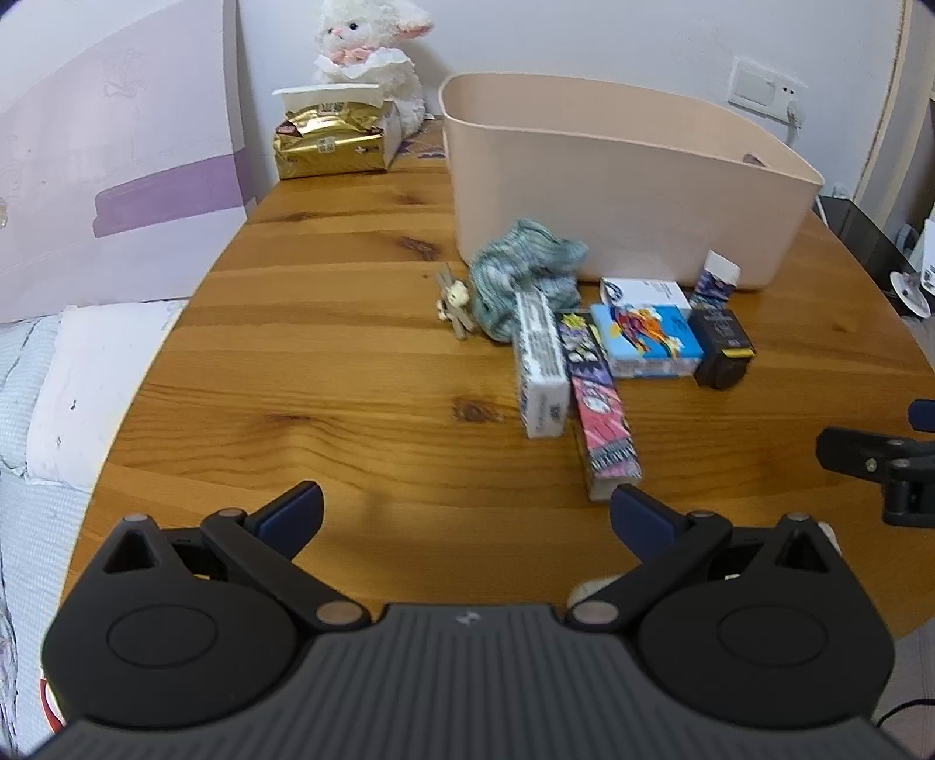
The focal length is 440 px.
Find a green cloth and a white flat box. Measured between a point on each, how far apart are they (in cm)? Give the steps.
Green cloth: at (519, 268), depth ~ 23.0 cm
White flat box: at (642, 290), depth ~ 28.3 cm
Gap in the image plane ~ 9.3 cm
Depth gap = 28.3 - 23.0 = 5.3 cm
Straight-line distance = sqrt(gap in the image plane**2 + depth gap**2) = sqrt(9.3**2 + 5.3**2) = 10.7 cm
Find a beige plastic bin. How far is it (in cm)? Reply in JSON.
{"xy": [619, 192], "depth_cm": 23.6}
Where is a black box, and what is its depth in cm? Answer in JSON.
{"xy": [721, 345], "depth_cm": 22.7}
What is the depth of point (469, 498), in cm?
20.4
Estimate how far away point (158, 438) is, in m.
0.221
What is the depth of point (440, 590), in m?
0.175
